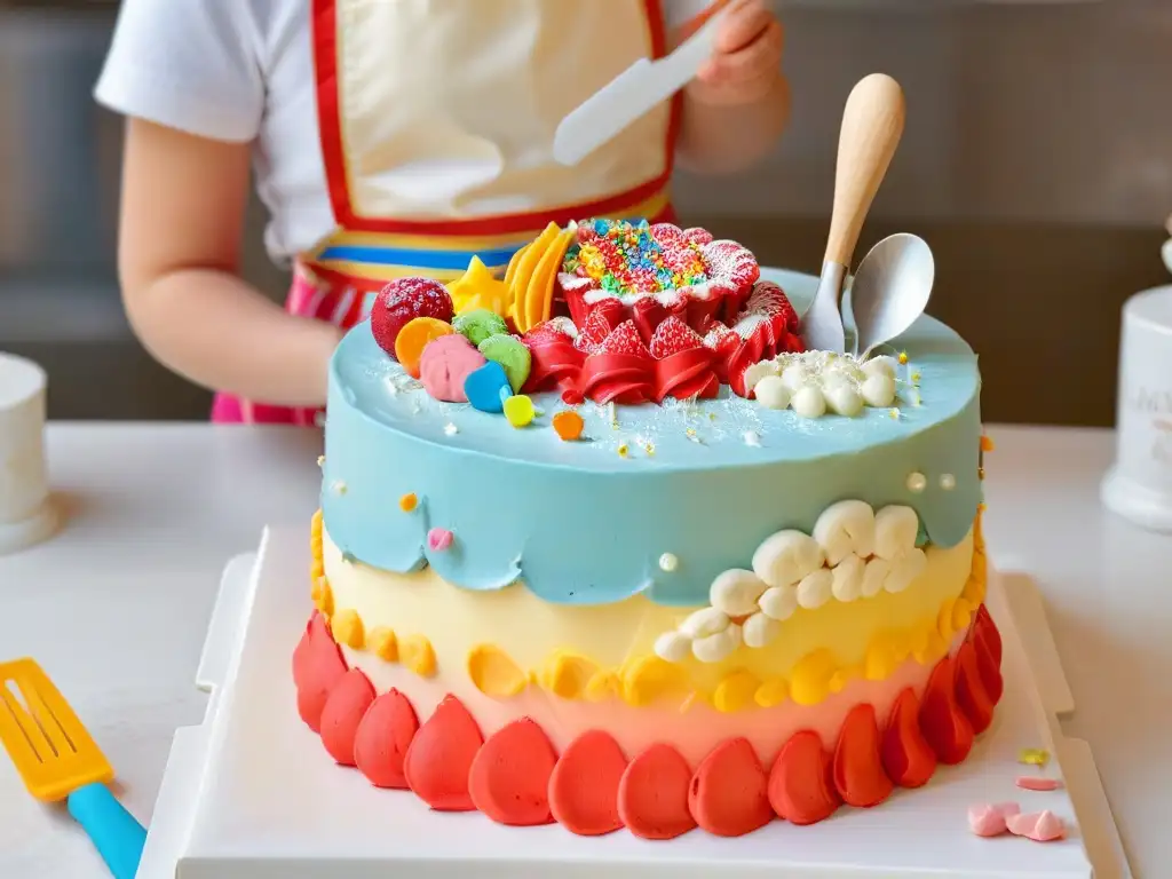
Give your best guess for how wide the spoon bowl located at x=891, y=290 is. It's about 2.8 centimetres across.
How long is the spoon bowl located at x=891, y=290 at its longest point? I'd put the spoon bowl located at x=891, y=290 at 4.6 centimetres.
how long the red berry candy located at x=406, y=308 in real life 2.9 centimetres end to end.
width check, the layered cake located at x=644, y=548 vs 30 centimetres: is it wider No.
What depth would a depth sensor at the camera report for the layered cake located at x=644, y=548? It's about 76.7 centimetres away.
